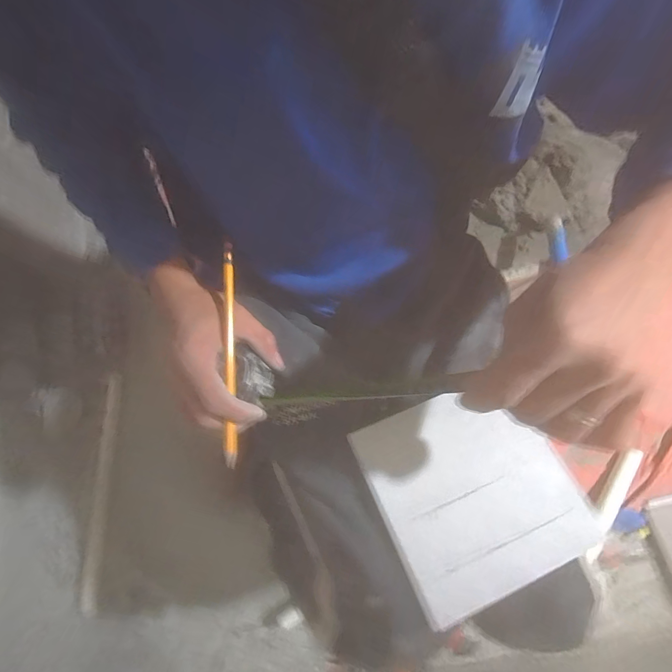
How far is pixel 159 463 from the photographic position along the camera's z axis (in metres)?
0.765

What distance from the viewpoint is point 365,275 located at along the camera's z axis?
1.217 feet

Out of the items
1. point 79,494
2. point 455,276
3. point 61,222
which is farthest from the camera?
point 61,222

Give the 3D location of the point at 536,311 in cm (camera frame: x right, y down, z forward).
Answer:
(10.9, -1.2, 19.4)

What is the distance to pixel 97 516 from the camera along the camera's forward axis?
2.127 feet

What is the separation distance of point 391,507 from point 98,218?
376 mm

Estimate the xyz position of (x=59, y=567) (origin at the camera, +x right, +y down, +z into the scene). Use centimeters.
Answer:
(-54.4, 46.2, 65.0)

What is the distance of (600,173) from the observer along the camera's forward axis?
0.945m

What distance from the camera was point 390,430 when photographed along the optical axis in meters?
0.289

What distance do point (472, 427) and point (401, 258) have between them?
17.4 centimetres

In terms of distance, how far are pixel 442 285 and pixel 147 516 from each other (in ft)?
2.465

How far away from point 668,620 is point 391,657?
67.4 cm

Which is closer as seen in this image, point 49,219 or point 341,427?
point 341,427

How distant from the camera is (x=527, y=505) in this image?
0.265 m

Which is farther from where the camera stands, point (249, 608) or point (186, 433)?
point (186, 433)

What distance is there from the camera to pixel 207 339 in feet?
0.950

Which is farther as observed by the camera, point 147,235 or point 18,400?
point 18,400

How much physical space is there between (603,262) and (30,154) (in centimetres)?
98.9

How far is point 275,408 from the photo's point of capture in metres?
0.318

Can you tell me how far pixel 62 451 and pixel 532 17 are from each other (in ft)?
3.131

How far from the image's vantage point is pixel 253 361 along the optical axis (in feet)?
1.025

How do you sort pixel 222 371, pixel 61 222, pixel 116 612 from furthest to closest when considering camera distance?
pixel 61 222
pixel 116 612
pixel 222 371

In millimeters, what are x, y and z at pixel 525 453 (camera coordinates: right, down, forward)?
(156, 99, 283)
